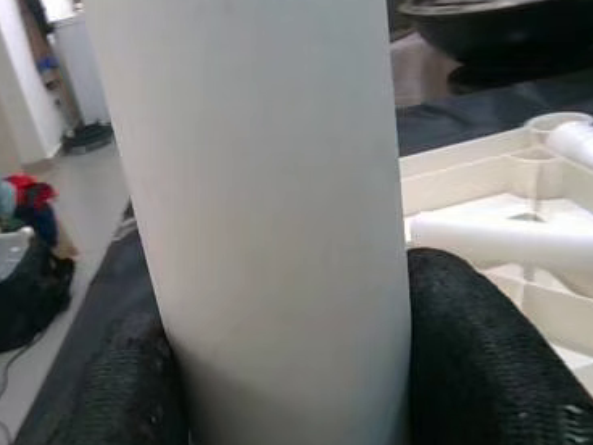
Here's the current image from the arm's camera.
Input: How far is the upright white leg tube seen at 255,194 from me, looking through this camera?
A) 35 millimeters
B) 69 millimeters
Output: B
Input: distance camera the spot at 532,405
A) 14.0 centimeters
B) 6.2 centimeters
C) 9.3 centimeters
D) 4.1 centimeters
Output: B
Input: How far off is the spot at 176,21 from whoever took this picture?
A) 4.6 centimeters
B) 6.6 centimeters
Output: B
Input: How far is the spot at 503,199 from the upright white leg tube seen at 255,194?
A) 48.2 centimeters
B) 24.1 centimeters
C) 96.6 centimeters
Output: A
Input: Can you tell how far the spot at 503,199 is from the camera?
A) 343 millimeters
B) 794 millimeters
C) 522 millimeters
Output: C
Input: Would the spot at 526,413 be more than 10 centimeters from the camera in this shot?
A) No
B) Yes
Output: A
